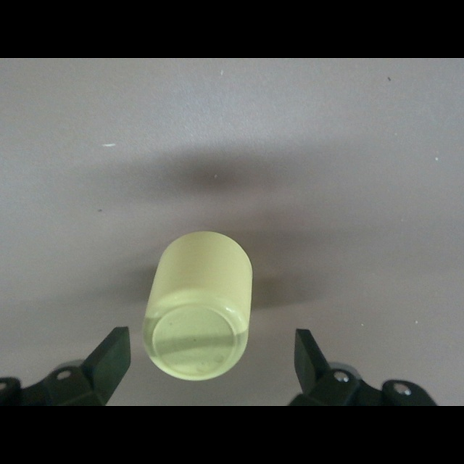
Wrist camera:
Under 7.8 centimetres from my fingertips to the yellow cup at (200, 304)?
Yes
